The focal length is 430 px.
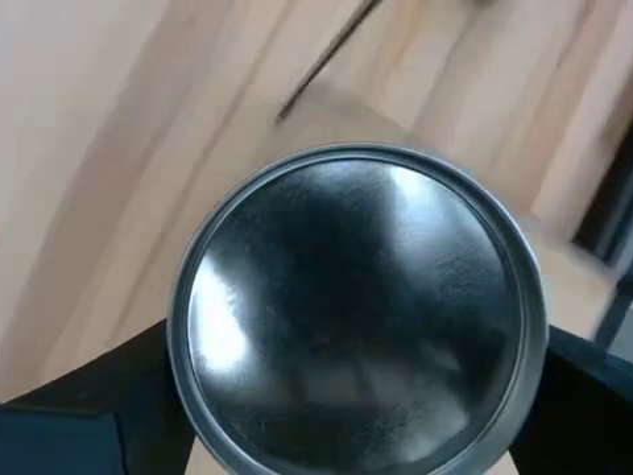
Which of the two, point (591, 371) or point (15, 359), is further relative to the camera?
point (15, 359)

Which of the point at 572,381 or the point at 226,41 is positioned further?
the point at 226,41

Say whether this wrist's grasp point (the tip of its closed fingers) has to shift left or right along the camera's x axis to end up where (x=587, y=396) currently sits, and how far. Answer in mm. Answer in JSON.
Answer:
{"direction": "right", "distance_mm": 36}

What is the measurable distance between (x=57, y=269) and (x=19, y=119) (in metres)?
0.075

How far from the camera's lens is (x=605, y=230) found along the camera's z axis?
0.278m

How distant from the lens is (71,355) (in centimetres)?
21.5

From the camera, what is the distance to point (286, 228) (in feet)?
0.255

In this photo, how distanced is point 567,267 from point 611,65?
0.149 m

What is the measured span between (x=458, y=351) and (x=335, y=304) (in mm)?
23

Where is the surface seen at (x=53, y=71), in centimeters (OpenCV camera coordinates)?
(-12.7, -8.0, 20.3)

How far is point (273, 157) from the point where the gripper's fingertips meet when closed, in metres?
0.142

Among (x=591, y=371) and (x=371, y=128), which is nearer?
(x=591, y=371)

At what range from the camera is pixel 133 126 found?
8.44 inches

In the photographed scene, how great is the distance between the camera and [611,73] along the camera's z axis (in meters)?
0.285

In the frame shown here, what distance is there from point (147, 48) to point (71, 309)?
0.450ft

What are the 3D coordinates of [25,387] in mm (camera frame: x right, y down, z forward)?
(-147, 76, 210)

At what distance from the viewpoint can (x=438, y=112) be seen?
0.256 m

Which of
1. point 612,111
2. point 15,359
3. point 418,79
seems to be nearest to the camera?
point 15,359

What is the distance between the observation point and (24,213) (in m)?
0.205

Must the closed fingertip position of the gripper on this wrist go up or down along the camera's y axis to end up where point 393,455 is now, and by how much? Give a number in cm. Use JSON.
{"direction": "down", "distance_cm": 1.8}

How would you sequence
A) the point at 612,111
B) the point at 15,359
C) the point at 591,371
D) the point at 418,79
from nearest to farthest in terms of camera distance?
the point at 591,371
the point at 15,359
the point at 418,79
the point at 612,111

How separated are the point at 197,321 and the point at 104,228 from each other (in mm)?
165

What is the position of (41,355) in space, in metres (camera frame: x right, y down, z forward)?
(-0.139, 0.060, 0.211)

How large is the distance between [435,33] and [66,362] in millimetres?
271

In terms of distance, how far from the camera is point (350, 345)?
0.248ft

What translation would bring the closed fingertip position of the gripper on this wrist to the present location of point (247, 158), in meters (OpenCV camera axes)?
(-0.045, -0.061, 0.120)

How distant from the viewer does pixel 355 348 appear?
7.6 centimetres
